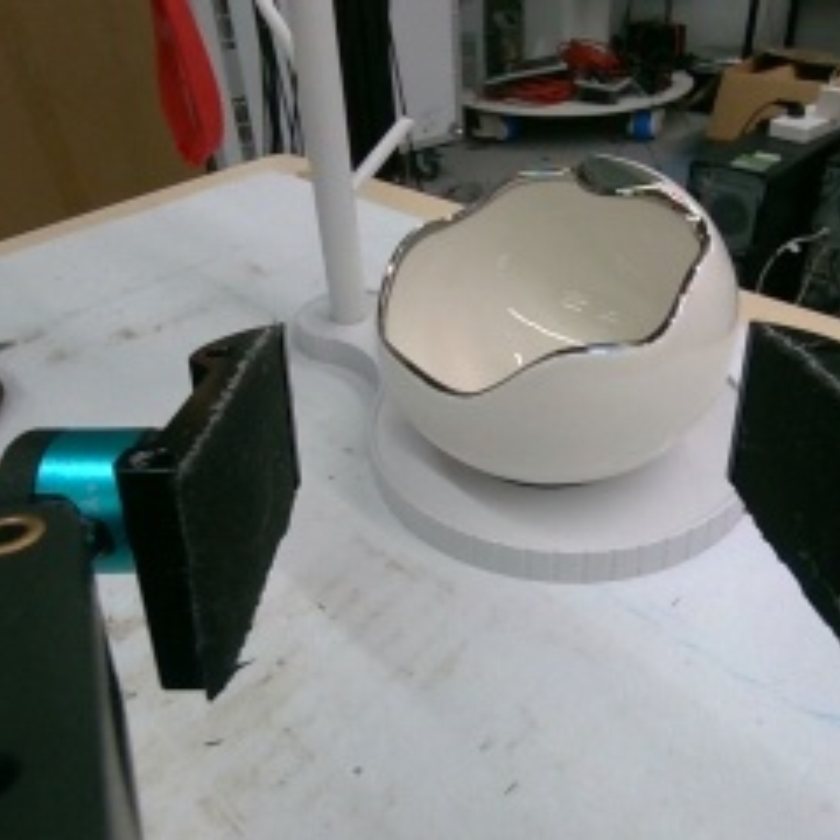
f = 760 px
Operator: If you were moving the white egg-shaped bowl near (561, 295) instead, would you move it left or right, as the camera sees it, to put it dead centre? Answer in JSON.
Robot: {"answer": "left"}
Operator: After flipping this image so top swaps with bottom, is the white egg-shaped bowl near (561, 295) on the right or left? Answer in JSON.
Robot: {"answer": "right"}
